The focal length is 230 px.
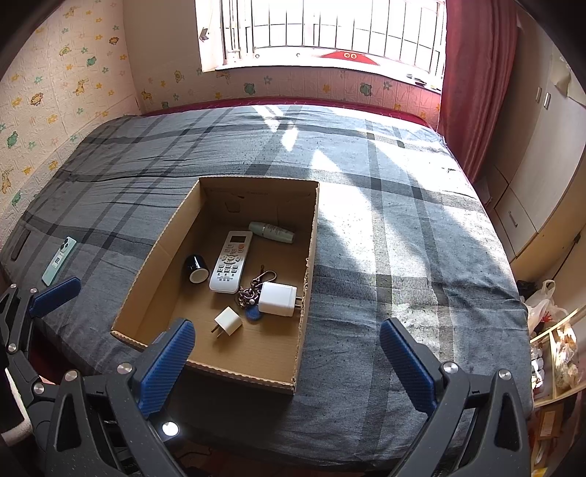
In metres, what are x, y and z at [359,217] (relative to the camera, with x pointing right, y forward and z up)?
(0.144, 0.444, 0.075)

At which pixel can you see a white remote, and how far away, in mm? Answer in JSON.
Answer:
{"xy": [231, 261], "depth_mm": 360}

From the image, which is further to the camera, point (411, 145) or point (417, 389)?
point (411, 145)

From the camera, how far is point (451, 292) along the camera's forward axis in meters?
0.327

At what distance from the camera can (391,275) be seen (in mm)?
359

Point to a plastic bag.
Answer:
(542, 305)

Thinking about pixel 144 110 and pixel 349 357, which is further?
pixel 144 110

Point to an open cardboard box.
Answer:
[310, 257]

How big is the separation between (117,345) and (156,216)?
1.041 feet

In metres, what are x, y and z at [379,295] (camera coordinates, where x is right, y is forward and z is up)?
(0.145, 0.337, -0.065)

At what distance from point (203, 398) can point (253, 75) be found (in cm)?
148.9

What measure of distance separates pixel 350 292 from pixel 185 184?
500 millimetres

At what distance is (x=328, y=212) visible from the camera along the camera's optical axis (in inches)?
17.90

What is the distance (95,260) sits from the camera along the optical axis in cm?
38.6

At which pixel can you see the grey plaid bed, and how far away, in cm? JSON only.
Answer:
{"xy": [385, 220], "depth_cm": 43.8}

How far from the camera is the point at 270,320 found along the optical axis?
31.9cm

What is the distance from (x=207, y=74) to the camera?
1.032 metres

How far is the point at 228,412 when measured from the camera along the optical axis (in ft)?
0.772

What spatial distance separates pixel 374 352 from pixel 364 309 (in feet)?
0.228

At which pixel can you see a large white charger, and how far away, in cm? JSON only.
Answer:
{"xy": [277, 298], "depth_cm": 30.9}

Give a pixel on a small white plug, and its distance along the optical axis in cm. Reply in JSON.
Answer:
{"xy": [228, 322], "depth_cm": 29.1}

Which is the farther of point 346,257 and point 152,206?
point 152,206

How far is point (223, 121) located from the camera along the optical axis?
2.567 feet
